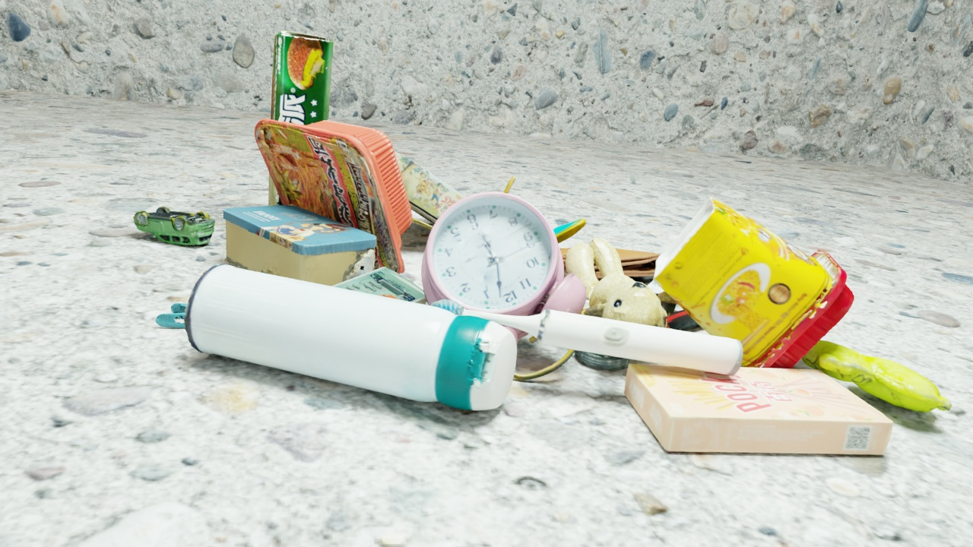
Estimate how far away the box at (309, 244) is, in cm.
69.5
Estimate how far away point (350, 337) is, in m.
0.45
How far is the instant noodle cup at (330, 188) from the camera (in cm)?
75.0
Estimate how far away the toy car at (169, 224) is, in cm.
78.5
